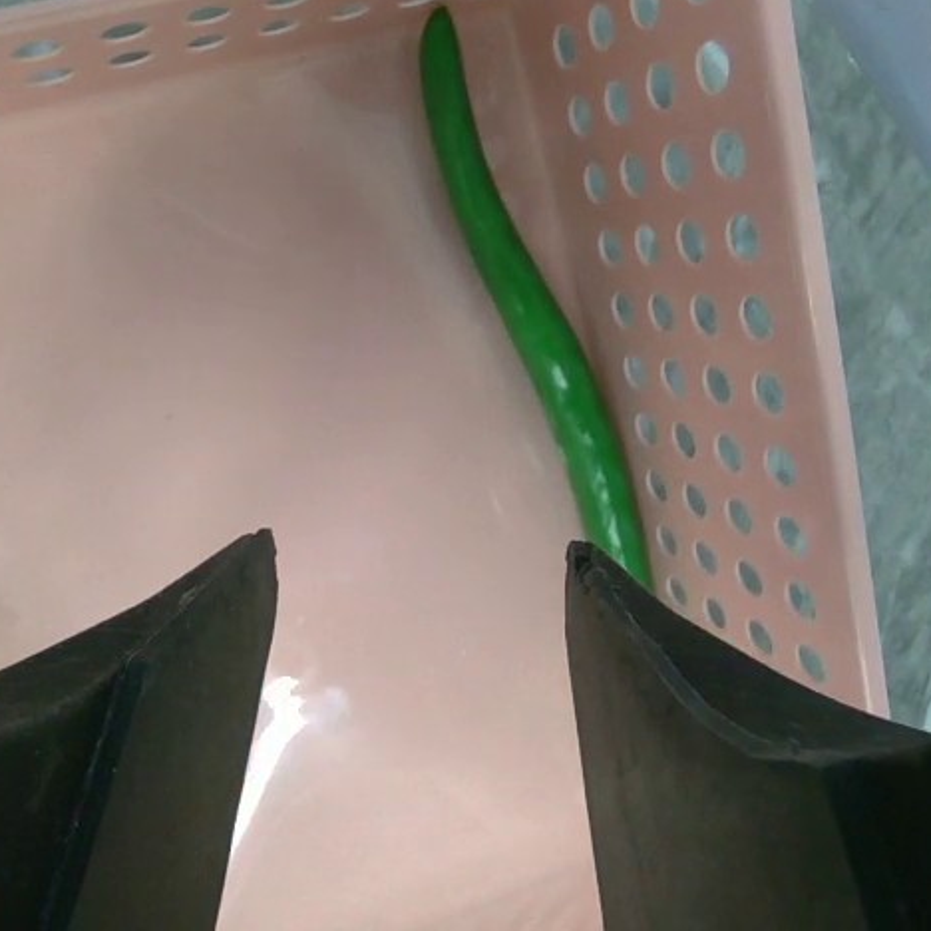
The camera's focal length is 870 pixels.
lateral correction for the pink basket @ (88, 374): left
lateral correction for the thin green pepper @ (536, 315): right
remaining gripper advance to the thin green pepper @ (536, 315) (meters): 0.076
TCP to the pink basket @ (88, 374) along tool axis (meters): 0.053
